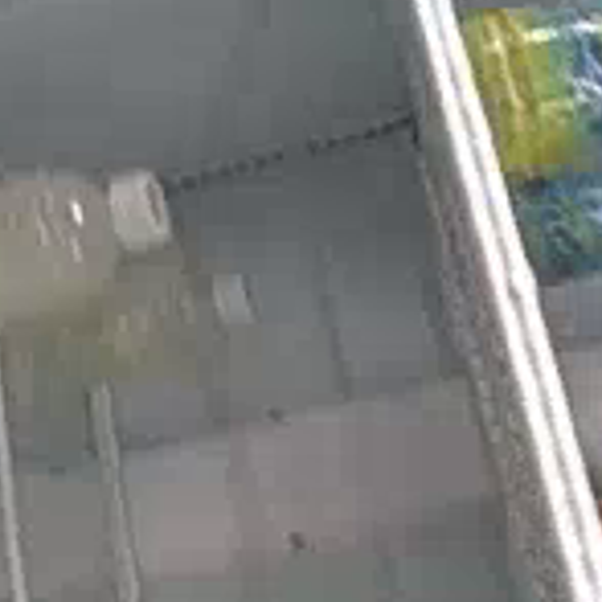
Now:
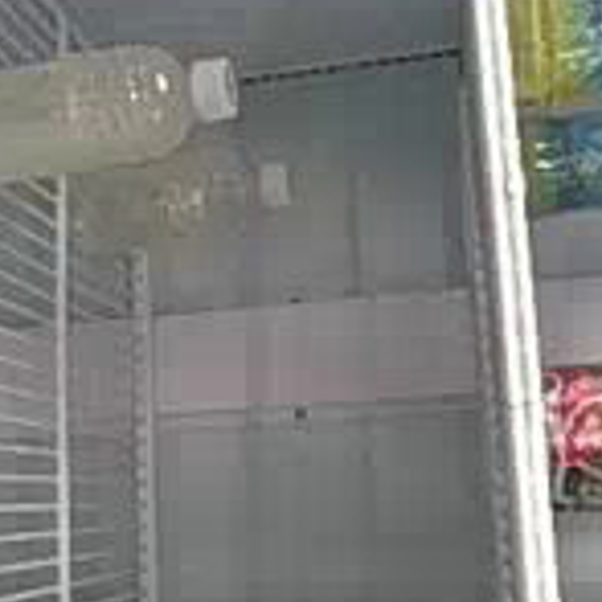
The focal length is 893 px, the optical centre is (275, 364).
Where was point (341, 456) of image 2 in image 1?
[353, 585]
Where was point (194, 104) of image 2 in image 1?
[116, 228]
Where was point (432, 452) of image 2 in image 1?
[454, 566]
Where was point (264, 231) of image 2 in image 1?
[230, 342]
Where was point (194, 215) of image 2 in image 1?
[145, 343]
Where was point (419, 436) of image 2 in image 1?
[437, 549]
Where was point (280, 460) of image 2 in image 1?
[285, 599]
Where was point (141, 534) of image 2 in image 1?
out of view
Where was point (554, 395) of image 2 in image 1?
out of view
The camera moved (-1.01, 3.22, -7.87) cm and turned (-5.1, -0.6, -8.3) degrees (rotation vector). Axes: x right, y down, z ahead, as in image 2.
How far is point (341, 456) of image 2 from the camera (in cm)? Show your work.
In image 1: (353, 585)
Lens distortion: small
With the camera's turn undone = (353, 585) rotated by (5.1, 0.6, 8.3) degrees = (334, 512)
Parallax in y = 512 - 456 = 56 px
Pixels from centre = 512 - 364 = 148 px
Depth = (focal length × move down - pixels from centre × move ahead) / parallax = (893 × 3.22 - 148 × (-7.87)) / 56 = (2875.46 - (-1164.76)) / 56 = 4040.22 / 56 = 72.1 cm
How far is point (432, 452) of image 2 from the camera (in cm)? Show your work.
In image 1: (454, 566)
Lens distortion: small
With the camera's turn undone = (454, 566) rotated by (5.1, 0.6, 8.3) degrees = (436, 508)
Parallax in y = 508 - 452 = 56 px
Pixels from centre = 508 - 364 = 144 px
Depth = (focal length × move down - pixels from centre × move ahead) / parallax = (893 × 3.22 - 144 × (-7.87)) / 56 = (2875.46 - (-1133.28)) / 56 = 4008.74 / 56 = 71.6 cm
